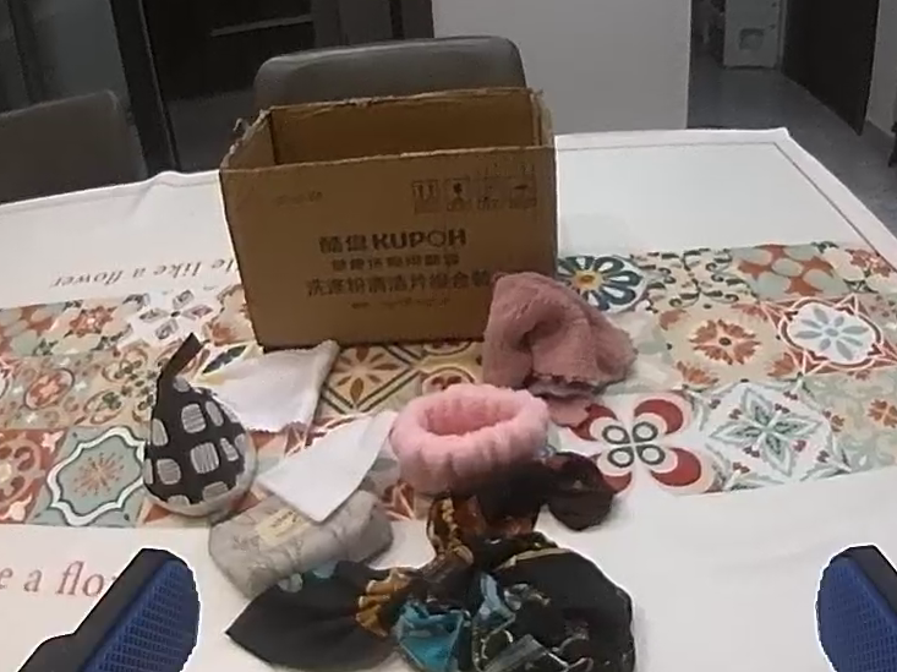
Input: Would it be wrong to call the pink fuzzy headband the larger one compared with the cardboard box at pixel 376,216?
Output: Yes.
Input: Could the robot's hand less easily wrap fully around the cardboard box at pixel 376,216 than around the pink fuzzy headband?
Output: Yes.
